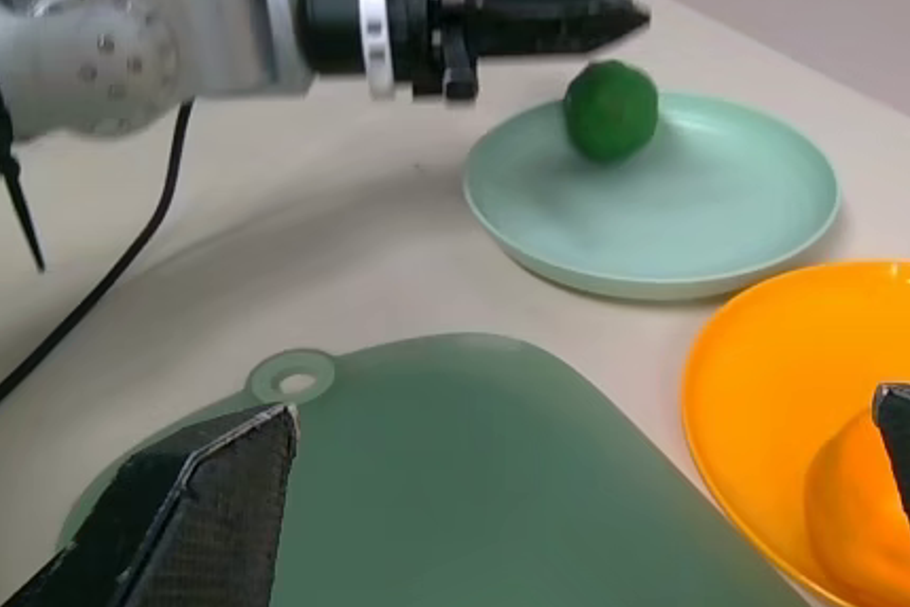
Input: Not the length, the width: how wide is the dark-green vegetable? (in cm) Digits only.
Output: 5.5
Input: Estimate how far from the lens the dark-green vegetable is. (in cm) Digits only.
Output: 44.6
